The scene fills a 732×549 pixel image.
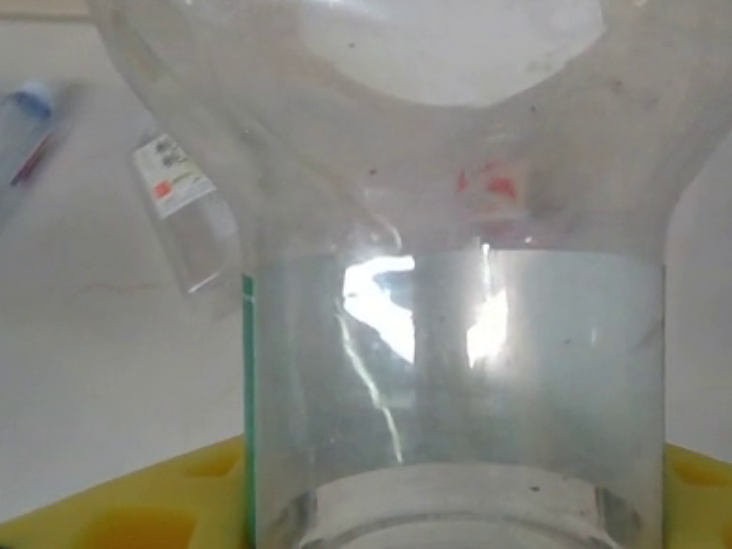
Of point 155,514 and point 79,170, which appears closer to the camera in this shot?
point 155,514

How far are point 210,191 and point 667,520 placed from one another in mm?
497

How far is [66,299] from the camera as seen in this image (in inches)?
23.00

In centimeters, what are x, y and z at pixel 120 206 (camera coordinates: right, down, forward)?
(-19.9, -5.7, 62.1)

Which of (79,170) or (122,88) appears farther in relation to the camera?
(122,88)

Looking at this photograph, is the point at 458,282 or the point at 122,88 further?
the point at 122,88

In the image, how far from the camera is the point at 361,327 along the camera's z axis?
0.064m

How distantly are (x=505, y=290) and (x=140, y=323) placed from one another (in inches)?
20.55

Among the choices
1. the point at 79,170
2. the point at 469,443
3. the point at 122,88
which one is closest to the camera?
the point at 469,443

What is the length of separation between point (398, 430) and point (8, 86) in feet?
2.606

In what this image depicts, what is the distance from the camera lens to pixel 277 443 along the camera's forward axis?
0.068 metres

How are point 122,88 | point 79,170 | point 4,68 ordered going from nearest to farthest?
point 79,170 < point 122,88 < point 4,68

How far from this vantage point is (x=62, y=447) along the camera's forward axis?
518 mm

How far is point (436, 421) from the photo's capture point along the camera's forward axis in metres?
0.062

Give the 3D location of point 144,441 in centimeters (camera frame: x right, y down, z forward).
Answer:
(-14.2, 10.7, 50.5)

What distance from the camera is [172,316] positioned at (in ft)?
1.808

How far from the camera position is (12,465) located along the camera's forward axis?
0.521 m

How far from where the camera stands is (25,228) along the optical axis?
63.5cm

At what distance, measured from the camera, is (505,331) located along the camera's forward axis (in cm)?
6.2

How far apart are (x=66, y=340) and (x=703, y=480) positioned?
1.799 feet

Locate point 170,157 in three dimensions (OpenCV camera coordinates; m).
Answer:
(-0.146, -0.089, 0.565)

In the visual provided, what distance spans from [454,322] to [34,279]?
60.1 cm
